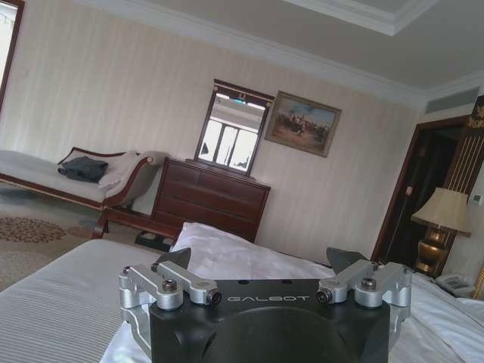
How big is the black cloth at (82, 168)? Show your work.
Real span: about 42.0 cm
Edges: (62, 163), (104, 174)
Apparent span = sqrt((104 - 62)^2 + (174 - 163)^2) = 43 px
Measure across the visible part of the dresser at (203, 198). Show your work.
Real span: about 113.3 cm
Edges: (159, 187), (262, 214)
Apparent span = sqrt((262 - 159)^2 + (214 - 187)^2) = 106 px
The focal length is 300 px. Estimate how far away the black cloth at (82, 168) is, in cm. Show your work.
Depth = focal length * real span / apparent span = 300 * 42.0 / 43 = 293.0 cm
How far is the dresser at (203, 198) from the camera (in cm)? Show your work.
Depth = focal length * real span / apparent span = 300 * 113.3 / 106 = 320.7 cm
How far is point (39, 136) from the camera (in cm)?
349.0
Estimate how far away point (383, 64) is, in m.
3.20
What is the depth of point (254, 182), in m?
3.22
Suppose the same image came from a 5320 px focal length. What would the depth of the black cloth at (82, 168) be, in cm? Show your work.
Depth = focal length * real span / apparent span = 5320 * 42.0 / 43 = 5196.3 cm
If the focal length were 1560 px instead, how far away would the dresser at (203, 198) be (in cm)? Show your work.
Depth = focal length * real span / apparent span = 1560 * 113.3 / 106 = 1667.4 cm
